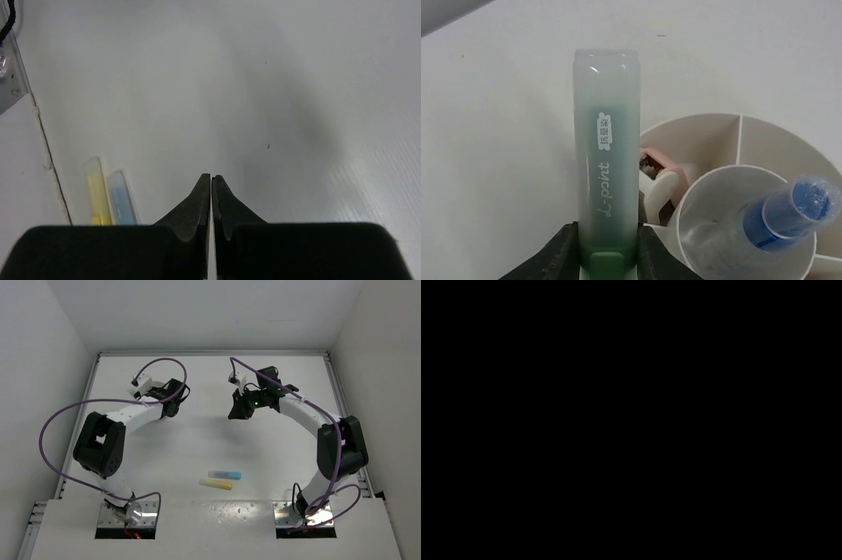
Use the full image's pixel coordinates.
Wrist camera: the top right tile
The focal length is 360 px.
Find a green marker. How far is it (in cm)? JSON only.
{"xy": [605, 181], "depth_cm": 12.8}
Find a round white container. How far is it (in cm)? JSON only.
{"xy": [786, 146], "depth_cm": 20.6}
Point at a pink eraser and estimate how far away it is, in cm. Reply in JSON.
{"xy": [660, 165], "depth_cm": 19.9}
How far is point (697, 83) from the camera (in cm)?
32.6
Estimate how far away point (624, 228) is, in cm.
13.4
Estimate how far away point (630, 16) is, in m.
0.350
